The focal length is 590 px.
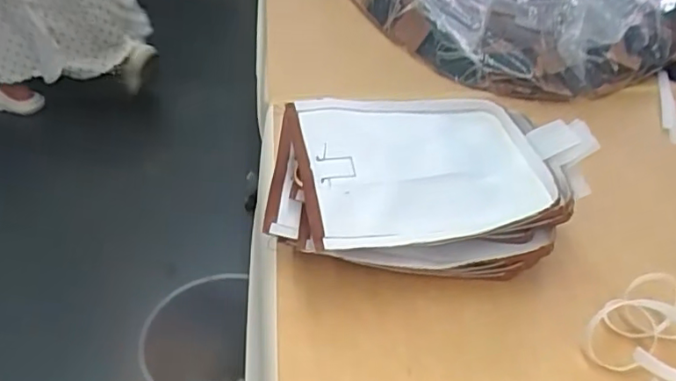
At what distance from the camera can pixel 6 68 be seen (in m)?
1.70

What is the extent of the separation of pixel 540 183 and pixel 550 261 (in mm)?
59

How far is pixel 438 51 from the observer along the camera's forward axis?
63.6cm

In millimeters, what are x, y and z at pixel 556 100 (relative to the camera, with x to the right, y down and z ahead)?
(219, -90, 594)

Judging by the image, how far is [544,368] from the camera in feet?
1.21

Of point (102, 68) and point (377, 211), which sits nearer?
point (377, 211)

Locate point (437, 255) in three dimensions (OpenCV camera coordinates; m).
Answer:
(0.068, 0.044, 0.405)

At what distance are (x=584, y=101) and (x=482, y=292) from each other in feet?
0.92

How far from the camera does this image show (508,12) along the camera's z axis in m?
0.74

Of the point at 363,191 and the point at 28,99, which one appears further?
the point at 28,99

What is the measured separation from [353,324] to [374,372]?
4.0 centimetres

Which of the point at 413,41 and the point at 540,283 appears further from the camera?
the point at 413,41

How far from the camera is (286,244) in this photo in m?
0.43

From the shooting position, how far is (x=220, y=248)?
6.801 feet

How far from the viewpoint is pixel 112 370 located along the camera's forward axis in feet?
7.44

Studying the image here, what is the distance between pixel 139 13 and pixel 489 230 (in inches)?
64.29

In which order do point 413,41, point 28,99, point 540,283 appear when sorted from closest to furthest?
point 540,283, point 413,41, point 28,99

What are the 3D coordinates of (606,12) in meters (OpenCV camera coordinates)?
(0.282, -0.187, 0.622)

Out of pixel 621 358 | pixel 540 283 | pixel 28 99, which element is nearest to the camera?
pixel 621 358

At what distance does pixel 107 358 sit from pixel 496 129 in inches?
86.55

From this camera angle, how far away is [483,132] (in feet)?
1.50

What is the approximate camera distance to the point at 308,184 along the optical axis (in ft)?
1.35

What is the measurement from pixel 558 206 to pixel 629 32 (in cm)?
33.8
